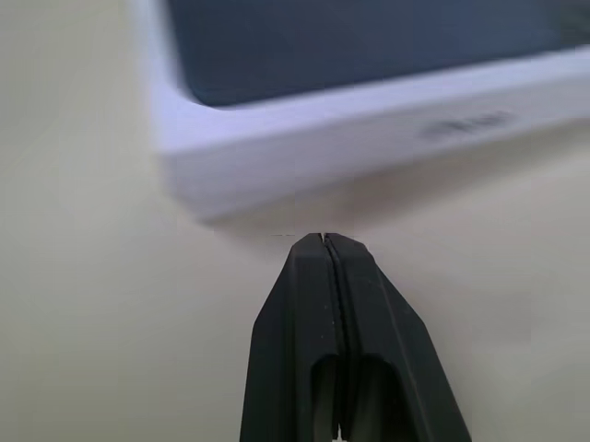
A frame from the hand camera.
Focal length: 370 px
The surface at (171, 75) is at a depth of 9.1 centimeters.
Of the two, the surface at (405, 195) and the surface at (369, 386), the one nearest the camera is the surface at (369, 386).
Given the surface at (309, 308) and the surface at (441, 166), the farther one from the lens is the surface at (441, 166).
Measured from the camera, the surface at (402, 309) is 6.7 centimeters away.
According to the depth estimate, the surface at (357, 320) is 6.2 centimeters from the camera.
